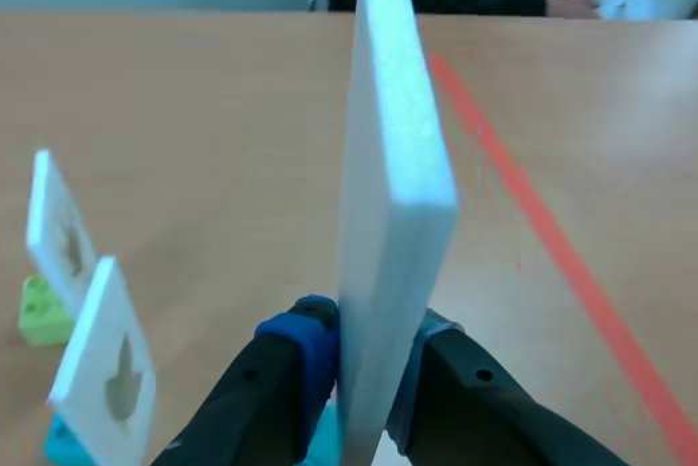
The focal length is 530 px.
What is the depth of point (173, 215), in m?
0.34
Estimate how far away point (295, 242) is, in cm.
33.9
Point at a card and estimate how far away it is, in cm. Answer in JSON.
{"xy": [105, 386], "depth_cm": 19.4}
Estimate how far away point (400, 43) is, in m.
0.07
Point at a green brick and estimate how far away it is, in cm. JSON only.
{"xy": [44, 321], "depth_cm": 26.6}
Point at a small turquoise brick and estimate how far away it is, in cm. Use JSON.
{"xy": [62, 449], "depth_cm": 23.0}
